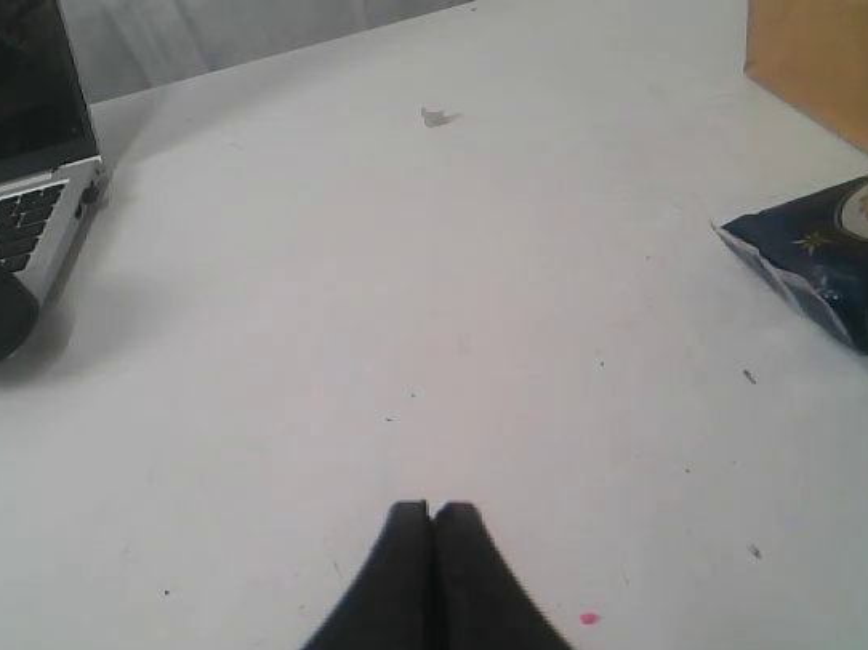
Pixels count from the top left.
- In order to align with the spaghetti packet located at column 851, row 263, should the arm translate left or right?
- right
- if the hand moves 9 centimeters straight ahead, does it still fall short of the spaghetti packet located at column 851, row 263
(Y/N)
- Y
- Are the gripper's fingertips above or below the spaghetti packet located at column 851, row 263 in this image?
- below
